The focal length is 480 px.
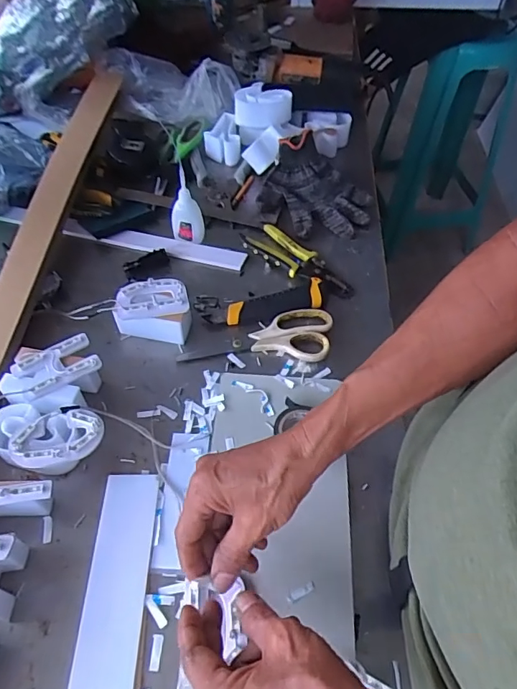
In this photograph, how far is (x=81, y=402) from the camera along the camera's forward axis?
19.59 inches

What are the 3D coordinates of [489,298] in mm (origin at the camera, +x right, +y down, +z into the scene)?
(165, -33, 346)

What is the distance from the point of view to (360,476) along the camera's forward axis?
481 mm

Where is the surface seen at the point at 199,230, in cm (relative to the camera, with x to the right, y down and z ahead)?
(-8.3, -16.1, 68.3)

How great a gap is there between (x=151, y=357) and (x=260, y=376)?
133 mm

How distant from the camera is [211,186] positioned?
0.769 meters

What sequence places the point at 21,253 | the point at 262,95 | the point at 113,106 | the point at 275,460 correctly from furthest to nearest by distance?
the point at 113,106
the point at 262,95
the point at 21,253
the point at 275,460

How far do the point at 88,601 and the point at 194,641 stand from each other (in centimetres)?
13.8

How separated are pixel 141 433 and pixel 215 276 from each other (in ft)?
0.836

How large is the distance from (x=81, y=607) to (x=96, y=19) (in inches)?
33.21

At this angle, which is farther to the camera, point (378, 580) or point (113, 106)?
point (113, 106)

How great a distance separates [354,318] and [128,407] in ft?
0.967

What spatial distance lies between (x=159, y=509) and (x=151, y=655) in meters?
0.118

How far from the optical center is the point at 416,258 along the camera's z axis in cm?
173.8

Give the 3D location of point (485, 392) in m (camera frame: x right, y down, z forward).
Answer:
(0.148, 0.032, 0.315)

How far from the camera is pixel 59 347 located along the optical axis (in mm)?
517

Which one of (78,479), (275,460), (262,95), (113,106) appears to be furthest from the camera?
(113,106)

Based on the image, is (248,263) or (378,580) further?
(248,263)

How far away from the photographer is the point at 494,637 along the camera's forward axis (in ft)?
0.772

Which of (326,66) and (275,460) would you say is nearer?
(275,460)

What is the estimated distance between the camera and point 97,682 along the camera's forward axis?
38.1cm

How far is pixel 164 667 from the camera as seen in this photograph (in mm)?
385

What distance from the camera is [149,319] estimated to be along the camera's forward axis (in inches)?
22.00
